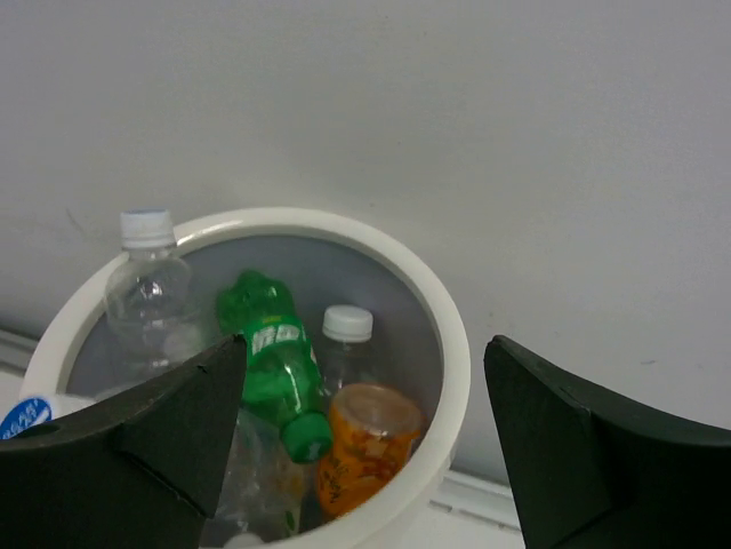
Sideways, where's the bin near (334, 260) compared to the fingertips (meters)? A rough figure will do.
0.03 meters left
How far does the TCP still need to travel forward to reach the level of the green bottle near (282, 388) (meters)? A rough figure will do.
0.06 meters
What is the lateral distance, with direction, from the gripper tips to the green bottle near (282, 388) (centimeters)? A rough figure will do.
6 centimeters left
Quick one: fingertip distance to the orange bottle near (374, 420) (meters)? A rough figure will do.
0.16 meters
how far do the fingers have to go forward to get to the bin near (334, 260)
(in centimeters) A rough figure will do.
17 centimeters
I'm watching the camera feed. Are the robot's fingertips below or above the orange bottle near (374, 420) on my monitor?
above
